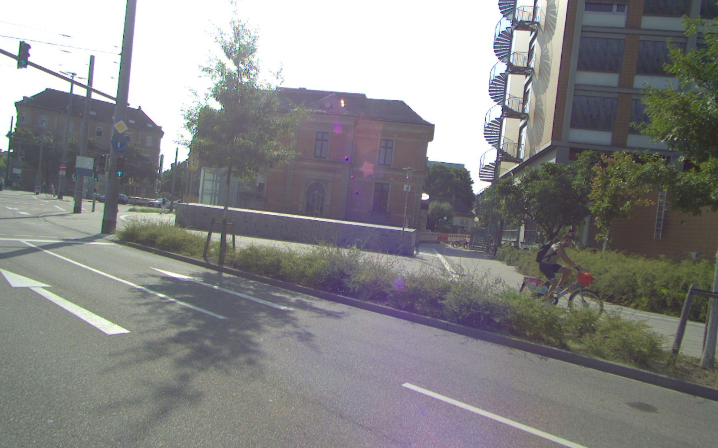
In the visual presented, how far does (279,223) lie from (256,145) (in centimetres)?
1261

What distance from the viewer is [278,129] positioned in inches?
513

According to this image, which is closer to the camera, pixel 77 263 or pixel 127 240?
pixel 77 263

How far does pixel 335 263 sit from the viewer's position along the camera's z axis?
33.4 feet

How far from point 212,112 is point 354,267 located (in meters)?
6.58

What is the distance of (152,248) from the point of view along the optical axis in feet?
45.3

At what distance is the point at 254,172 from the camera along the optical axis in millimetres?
13569

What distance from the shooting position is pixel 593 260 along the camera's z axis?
14457mm

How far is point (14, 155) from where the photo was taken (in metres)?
73.4

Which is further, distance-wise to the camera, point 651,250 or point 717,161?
point 651,250

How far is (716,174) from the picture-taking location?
681cm

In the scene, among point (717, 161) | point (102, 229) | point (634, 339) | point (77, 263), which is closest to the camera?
point (634, 339)

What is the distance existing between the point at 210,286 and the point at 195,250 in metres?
4.89

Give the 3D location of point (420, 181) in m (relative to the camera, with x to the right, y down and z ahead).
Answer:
(5.80, -3.79, 40.36)

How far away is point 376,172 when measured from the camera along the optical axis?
4102 centimetres

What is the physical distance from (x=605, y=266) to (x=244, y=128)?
37.2 ft

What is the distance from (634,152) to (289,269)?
732cm

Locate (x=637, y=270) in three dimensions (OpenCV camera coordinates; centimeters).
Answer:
(804, 130, 1222)

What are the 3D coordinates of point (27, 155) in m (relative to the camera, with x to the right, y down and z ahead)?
(-58.15, -11.47, 76.19)

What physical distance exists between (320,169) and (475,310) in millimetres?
34391

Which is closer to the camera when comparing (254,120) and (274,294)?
(274,294)

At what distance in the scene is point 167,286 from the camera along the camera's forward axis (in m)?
8.16

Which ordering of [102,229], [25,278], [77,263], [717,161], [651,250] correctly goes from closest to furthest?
[717,161], [25,278], [77,263], [102,229], [651,250]
